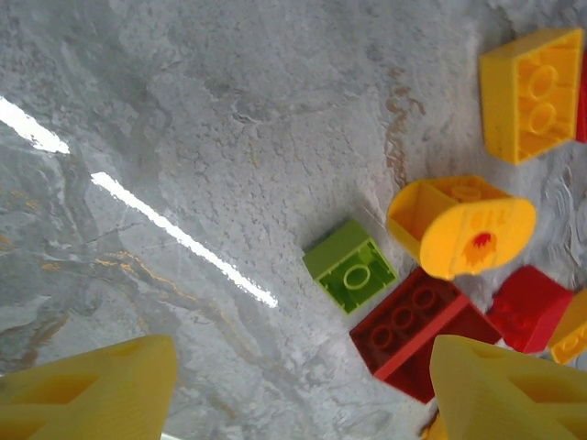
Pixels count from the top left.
the spot at pixel [515, 334]-the small green brick at [350, 267] closer to camera: small green brick at [350, 267]
z offset the spot at pixel [354, 13] from the spot at pixel [74, 16] (cm): 2.3
relative depth the red brick at [417, 335] wrt the spot at pixel [159, 414] (cm): 9.9
the spot at pixel [238, 160] distance to camera (cm): 14.9
